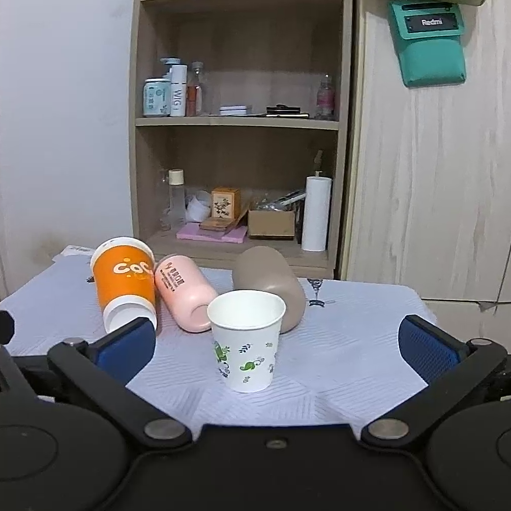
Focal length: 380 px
If this photo were printed on thin paper and held up to a light, would the paper cup near (x=244, y=352) look to the left or right of the orange cup near (x=123, y=264) when seen from the back?
=> left
Would pushing the paper cup near (x=244, y=352) away from the orange cup near (x=123, y=264) send it rightward in this image?
=> yes
